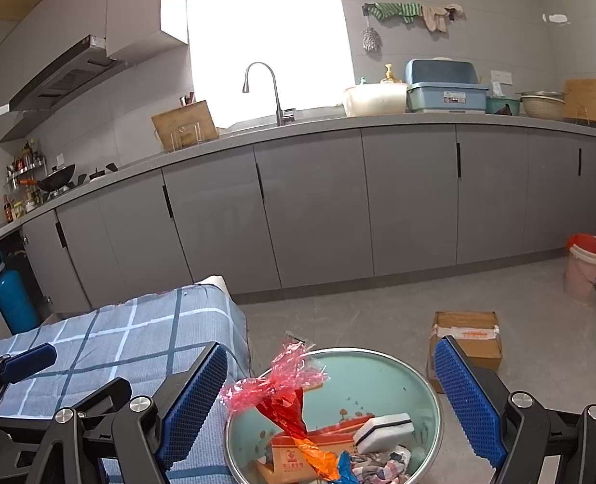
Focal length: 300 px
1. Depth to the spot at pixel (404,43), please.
Around 1.376 m.
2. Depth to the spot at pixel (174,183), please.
Around 1.193 m.
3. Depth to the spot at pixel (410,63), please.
Around 1.263 m.
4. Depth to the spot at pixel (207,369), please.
Around 0.103 m.
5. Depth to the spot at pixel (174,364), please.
Around 0.362 m.
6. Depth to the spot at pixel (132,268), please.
Around 1.358 m.
